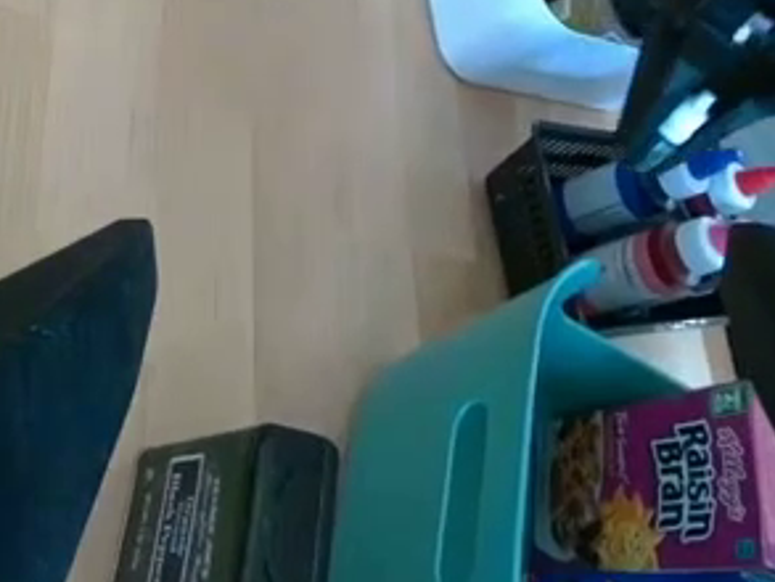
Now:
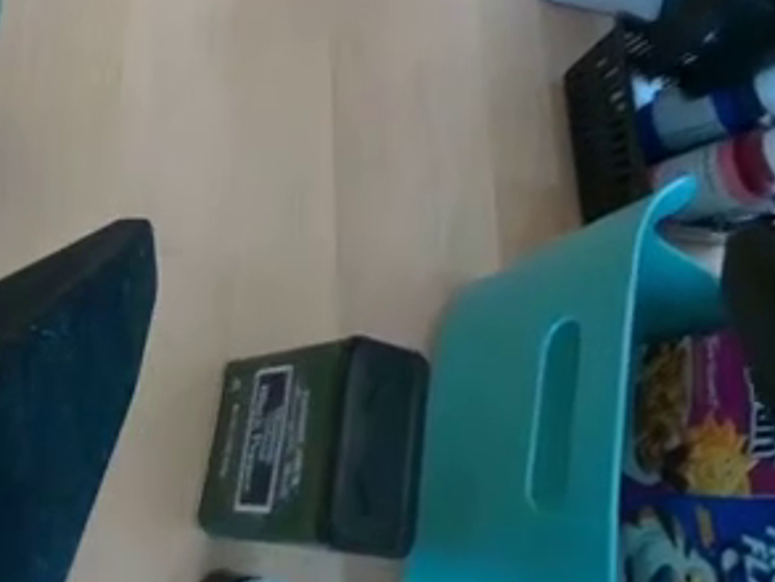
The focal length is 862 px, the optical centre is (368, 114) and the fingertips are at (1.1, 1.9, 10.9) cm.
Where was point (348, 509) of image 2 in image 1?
out of view
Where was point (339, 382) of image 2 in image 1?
[249, 471]
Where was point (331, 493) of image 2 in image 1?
out of view
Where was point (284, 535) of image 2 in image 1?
out of view
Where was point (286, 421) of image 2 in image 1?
[197, 512]
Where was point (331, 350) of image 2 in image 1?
[243, 438]
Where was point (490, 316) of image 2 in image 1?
[408, 393]
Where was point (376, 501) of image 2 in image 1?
out of view
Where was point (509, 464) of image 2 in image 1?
[418, 548]
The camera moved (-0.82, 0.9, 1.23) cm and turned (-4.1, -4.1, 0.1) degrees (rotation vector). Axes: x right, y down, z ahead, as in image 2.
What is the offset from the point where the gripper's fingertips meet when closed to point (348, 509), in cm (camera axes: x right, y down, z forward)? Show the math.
Match in image 1: out of view, so can't triangulate
Estimated depth ≈ 22.9 cm
Right of the camera = (x − centre x) × depth / focal length = (348 − 368) × 22.9 / 862 = -0.5 cm
Down from the camera = (y − centre y) × depth / focal length = (509 − 114) × 22.9 / 862 = 10.5 cm
Offset = (right, down, depth) − fingertips = (-0.5, 10.5, 22.9) − (1.1, 1.9, 10.9) = (-1.6, 8.6, 12.0) cm
Would the fingertips close on that exact spot? no
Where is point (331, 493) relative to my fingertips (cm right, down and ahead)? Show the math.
Match in image 1: out of view, so can't triangulate
Estimated depth ≈ 22.9 cm
Right of the camera = (x − centre x) × depth / focal length = (331 − 368) × 22.9 / 862 = -1.0 cm
Down from the camera = (y − centre y) × depth / focal length = (493 − 114) × 22.9 / 862 = 10.1 cm
Offset = (right, down, depth) − fingertips = (-1.0, 10.1, 22.9) − (1.1, 1.9, 10.9) = (-2.1, 8.2, 12.0) cm
Would the fingertips close on that exact spot? no
